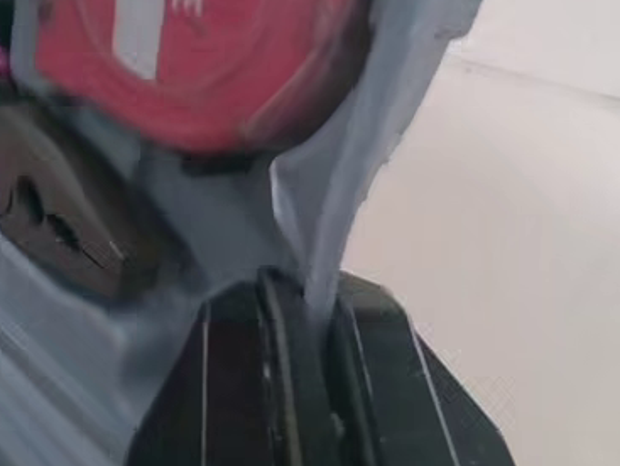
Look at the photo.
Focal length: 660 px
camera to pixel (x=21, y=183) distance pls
Looks like 4.3 inches.

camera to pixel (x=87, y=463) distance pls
Looks like 4.0 inches.

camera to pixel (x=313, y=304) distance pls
Looks like 3.0 inches.

